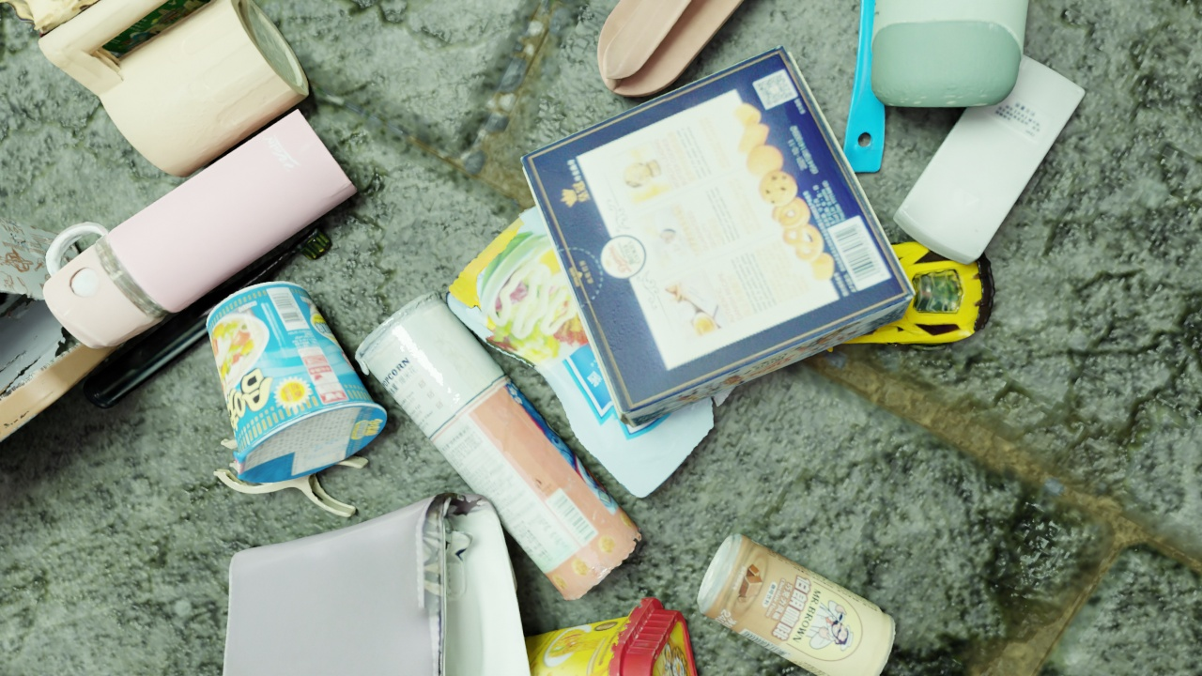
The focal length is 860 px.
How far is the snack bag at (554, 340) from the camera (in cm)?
57.2
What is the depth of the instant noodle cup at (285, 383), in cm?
57.3
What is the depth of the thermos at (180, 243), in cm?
57.0
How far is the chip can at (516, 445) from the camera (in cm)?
57.4
